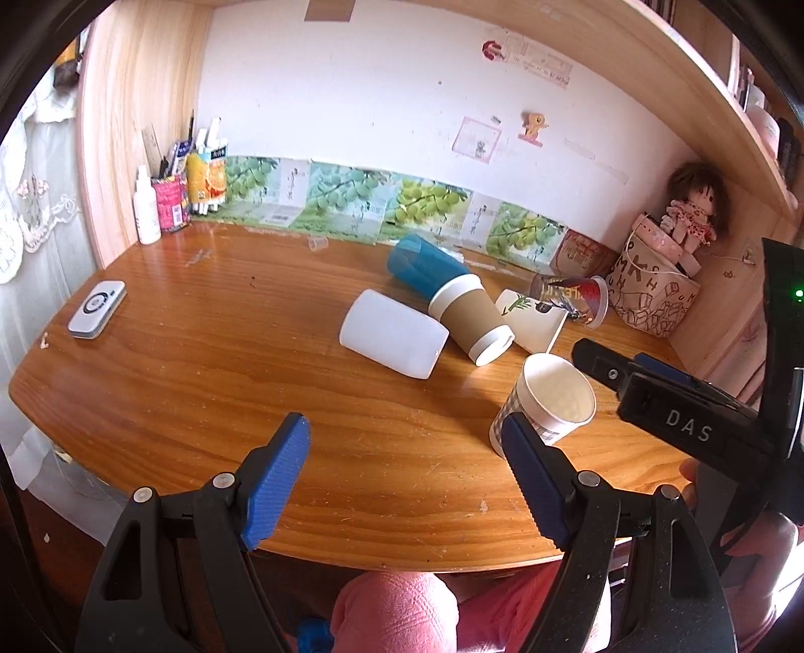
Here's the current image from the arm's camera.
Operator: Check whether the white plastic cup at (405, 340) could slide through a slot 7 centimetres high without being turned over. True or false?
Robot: True
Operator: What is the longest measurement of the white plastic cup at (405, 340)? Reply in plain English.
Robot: 8.9 centimetres, roughly.
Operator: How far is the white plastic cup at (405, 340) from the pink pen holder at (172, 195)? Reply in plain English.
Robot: 45.9 centimetres
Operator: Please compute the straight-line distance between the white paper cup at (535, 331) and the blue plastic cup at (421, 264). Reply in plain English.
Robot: I get 16.1 centimetres.
